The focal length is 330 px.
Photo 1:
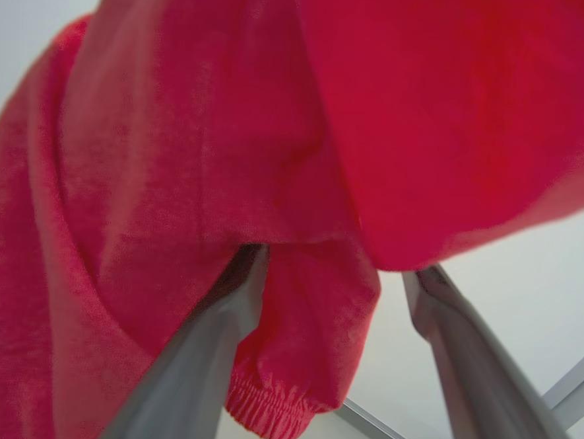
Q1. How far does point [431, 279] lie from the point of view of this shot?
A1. 8 cm

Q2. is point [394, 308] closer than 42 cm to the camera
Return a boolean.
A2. False

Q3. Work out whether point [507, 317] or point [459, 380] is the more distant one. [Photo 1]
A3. Point [507, 317]

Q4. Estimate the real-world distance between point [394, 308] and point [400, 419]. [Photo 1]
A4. 25 cm

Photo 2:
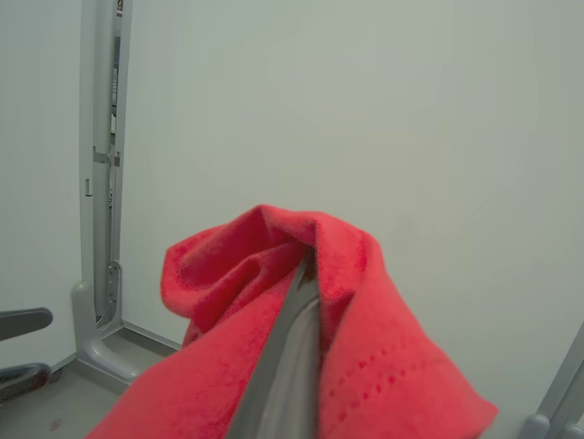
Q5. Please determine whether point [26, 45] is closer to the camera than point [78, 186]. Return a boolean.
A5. True

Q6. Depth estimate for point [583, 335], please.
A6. 50 cm

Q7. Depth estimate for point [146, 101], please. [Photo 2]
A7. 69 cm

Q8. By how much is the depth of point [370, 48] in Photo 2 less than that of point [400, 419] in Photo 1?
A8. 13 cm

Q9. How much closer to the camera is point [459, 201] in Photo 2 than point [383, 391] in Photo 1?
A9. 12 cm

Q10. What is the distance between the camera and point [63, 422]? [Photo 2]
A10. 68 cm

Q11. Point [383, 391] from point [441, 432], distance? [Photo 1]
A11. 13 cm

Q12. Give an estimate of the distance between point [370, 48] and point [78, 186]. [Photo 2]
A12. 59 cm

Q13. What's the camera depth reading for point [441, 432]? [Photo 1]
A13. 61 cm

